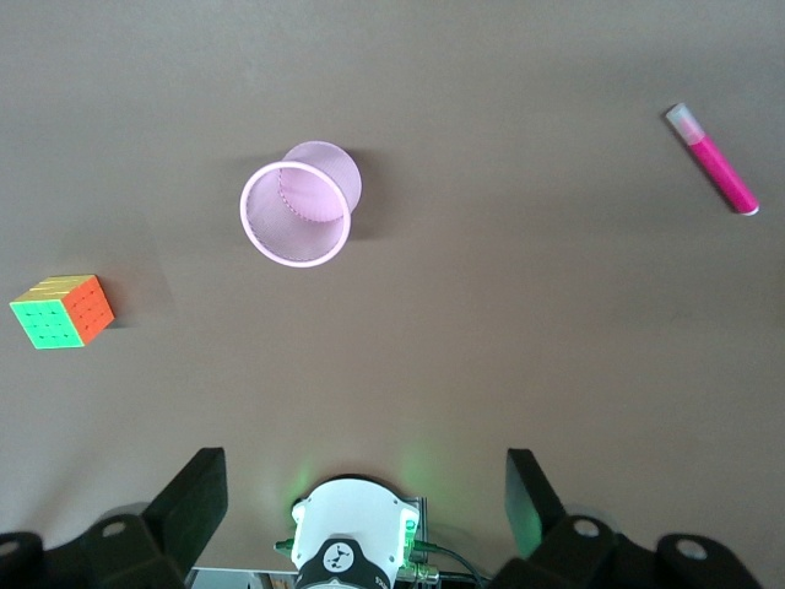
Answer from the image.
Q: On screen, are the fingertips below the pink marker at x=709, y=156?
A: yes
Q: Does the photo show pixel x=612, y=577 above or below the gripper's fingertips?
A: below
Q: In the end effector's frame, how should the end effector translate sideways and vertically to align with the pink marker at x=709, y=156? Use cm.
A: right by 28.9 centimetres, up by 16.7 centimetres
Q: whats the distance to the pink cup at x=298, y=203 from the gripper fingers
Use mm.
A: 358 millimetres
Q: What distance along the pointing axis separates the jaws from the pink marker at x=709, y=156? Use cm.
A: 27.1 centimetres
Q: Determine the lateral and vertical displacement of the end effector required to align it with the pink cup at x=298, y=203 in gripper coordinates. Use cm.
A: left by 8.7 centimetres, up by 13.1 centimetres
